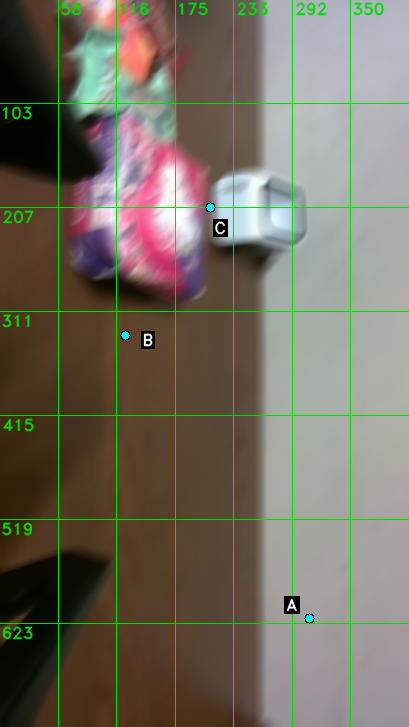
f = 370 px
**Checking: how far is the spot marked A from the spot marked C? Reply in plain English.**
Roughly 61.7 centimetres in a straight line.

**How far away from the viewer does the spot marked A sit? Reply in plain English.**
Roughly 55.8 centimetres.

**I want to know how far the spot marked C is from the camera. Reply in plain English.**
Roughly 47.6 centimetres.

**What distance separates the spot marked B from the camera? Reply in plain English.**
Maybe 33.9 centimetres.

